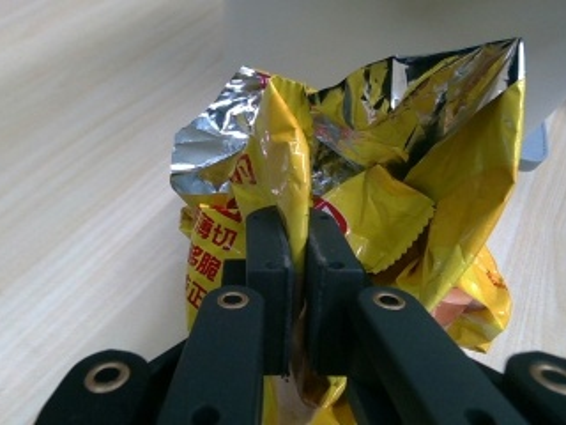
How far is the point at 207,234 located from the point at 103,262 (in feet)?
0.335

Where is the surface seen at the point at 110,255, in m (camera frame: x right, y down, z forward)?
(-0.093, 0.023, 0.201)

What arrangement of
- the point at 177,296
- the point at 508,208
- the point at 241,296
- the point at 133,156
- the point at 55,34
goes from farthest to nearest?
1. the point at 55,34
2. the point at 508,208
3. the point at 133,156
4. the point at 177,296
5. the point at 241,296

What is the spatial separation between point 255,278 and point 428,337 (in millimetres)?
33

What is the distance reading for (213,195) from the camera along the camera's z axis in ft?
0.455

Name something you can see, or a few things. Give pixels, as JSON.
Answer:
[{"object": "snack bag", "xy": [374, 177]}]

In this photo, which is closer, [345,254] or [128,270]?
[345,254]

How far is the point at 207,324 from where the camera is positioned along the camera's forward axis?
0.063 meters

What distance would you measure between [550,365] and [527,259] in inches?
8.41

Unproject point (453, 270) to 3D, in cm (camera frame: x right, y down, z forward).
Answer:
(3.9, 1.3, 9.2)

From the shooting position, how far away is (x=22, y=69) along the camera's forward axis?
10.51 inches

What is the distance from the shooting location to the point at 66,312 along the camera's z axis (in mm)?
181

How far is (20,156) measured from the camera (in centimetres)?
22.5

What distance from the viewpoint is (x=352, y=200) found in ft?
0.370

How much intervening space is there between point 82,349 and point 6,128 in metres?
0.160

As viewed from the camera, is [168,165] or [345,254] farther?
[168,165]

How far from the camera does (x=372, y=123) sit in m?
0.109

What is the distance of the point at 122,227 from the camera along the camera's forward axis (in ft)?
0.692
